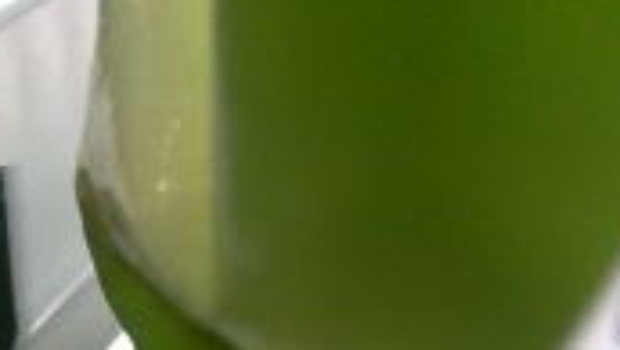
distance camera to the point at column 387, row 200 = 6.1 centimetres
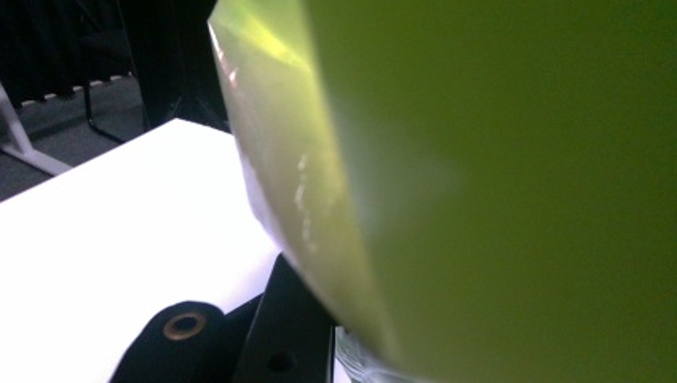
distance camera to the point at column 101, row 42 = 150.6 centimetres
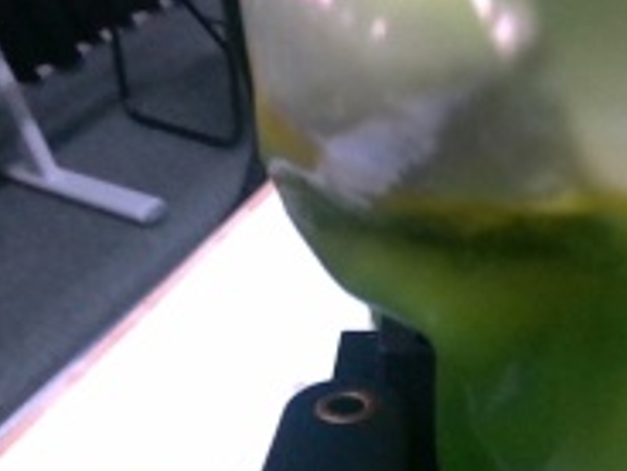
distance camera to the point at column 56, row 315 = 150.7 centimetres
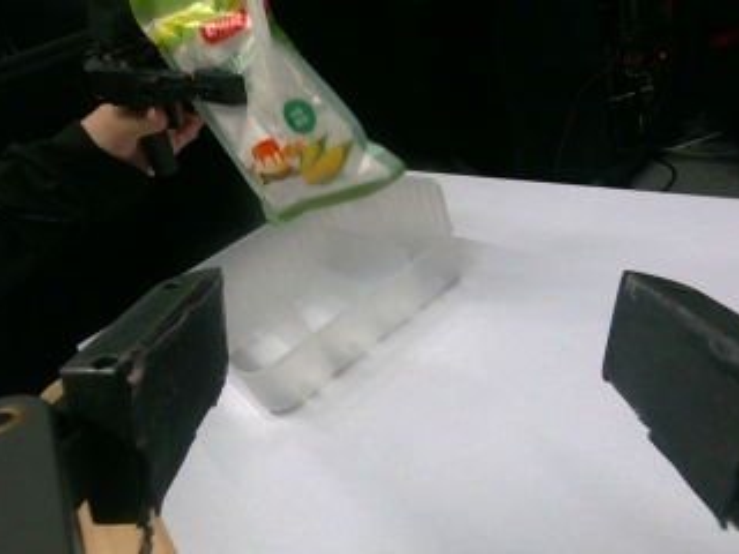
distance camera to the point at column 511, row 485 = 28.3 centimetres
